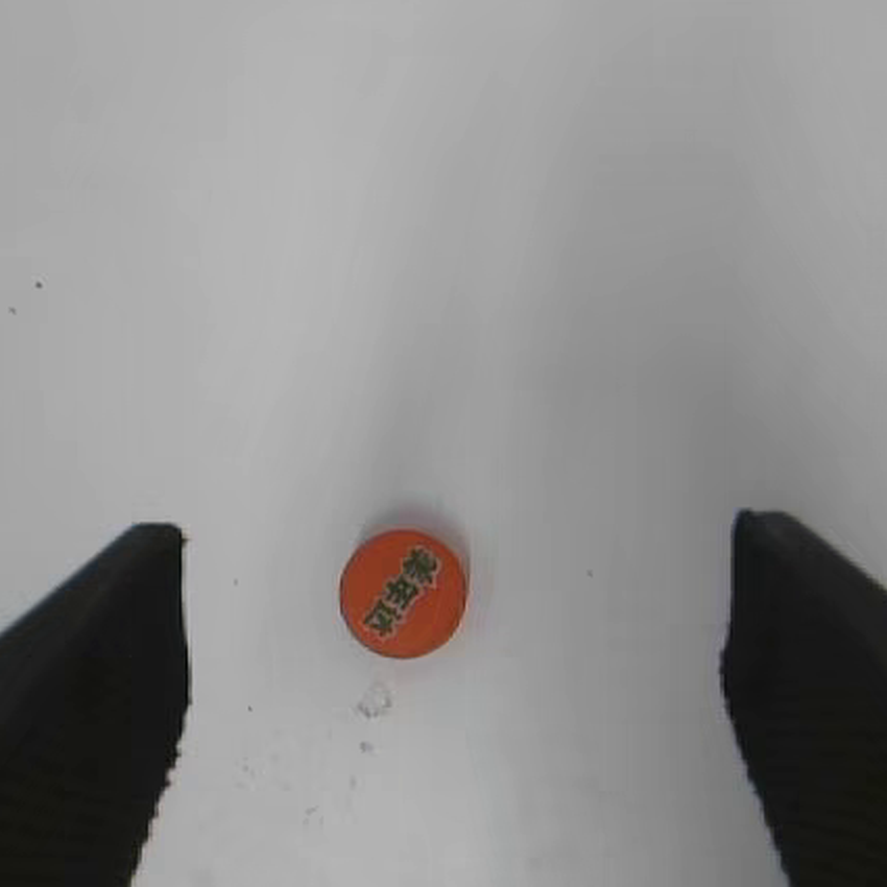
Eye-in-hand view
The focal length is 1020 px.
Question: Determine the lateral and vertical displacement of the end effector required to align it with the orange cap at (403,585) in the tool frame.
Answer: Left 1.1 centimetres / down 6.0 centimetres.

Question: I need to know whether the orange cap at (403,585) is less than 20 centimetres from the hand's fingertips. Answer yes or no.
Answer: Yes.

